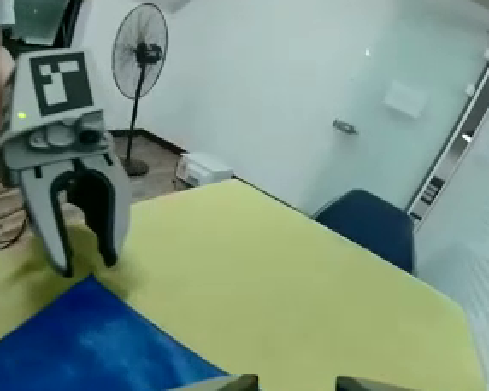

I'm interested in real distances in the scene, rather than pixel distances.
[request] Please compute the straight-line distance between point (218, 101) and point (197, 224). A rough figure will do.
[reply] 2.5 m.
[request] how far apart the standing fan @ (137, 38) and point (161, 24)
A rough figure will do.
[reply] 0.2 m.
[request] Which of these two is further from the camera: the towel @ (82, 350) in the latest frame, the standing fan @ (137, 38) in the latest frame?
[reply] The standing fan.
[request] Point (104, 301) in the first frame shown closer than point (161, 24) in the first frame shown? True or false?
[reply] True.
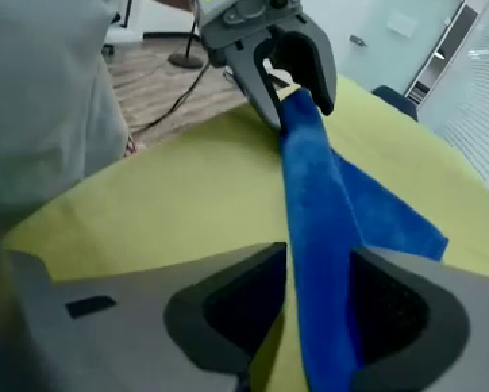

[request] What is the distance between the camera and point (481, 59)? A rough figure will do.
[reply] 0.4 m.
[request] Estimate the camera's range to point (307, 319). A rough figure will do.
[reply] 0.1 m.
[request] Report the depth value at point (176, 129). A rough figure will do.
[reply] 1.4 m.
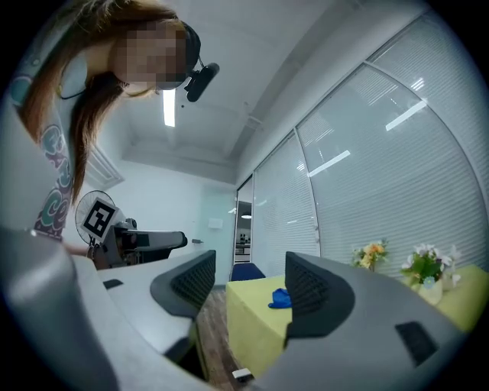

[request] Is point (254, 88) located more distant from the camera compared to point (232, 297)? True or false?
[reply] True.
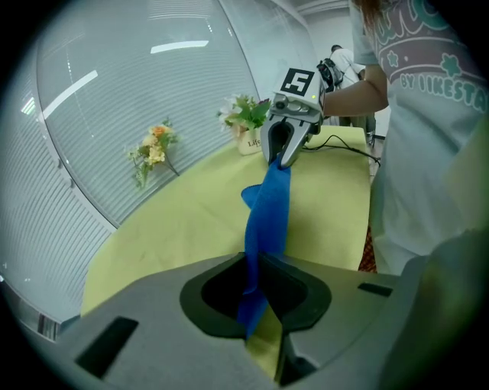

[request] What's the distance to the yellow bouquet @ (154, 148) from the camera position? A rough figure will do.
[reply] 0.3 m.
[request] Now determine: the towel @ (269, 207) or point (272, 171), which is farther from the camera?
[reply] Point (272, 171).
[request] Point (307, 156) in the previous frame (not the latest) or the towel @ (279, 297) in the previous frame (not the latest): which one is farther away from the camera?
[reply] Point (307, 156) in the previous frame (not the latest).
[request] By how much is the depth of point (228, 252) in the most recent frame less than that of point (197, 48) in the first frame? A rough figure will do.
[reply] 2.6 m.
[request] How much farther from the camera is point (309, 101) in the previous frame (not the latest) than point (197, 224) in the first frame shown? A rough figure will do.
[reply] 0.6 m.
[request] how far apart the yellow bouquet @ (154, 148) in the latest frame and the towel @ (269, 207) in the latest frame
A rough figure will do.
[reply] 0.4 m.
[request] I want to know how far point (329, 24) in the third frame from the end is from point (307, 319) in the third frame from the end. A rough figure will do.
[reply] 2.6 m.
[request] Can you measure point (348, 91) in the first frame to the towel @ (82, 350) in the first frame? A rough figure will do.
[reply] 2.3 m.
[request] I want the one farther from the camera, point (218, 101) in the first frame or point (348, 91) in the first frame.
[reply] Point (218, 101) in the first frame.
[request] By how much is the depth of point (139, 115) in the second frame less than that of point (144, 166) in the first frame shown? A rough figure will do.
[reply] 1.1 m.
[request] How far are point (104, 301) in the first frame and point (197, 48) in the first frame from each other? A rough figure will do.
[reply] 3.0 m.
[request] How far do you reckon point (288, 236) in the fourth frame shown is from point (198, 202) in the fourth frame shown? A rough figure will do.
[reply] 0.2 m.
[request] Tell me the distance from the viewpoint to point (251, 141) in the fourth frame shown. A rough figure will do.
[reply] 0.3 m.
